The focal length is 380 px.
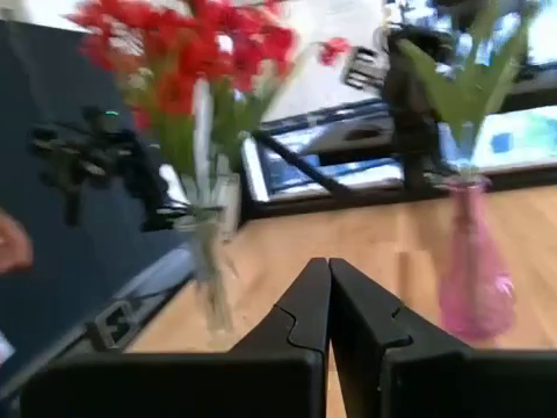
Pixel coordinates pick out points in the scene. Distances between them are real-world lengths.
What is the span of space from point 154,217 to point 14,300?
1.68 metres

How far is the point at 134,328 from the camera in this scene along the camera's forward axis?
47.9cm

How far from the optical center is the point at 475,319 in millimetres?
345

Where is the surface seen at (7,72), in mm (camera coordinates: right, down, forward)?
(-1401, -706, 1996)

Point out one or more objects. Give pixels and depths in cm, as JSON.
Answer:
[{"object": "vase", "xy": [208, 261], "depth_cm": 40.0}]

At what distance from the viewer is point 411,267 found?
49.9 cm

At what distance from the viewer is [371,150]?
1.09 m

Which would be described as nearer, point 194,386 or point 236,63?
point 194,386

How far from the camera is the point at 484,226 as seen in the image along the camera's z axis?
0.33m

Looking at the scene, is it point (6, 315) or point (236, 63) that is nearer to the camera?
point (236, 63)

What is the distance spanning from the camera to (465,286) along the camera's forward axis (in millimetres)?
343

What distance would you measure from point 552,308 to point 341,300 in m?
0.38

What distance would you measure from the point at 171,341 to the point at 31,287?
2.18 meters

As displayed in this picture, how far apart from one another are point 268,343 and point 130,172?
93.4 centimetres

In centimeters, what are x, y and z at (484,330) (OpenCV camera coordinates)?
(19.3, 11.4, 34.3)

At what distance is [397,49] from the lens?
0.55 m

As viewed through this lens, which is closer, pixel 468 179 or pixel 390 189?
pixel 468 179

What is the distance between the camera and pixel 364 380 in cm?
6.9
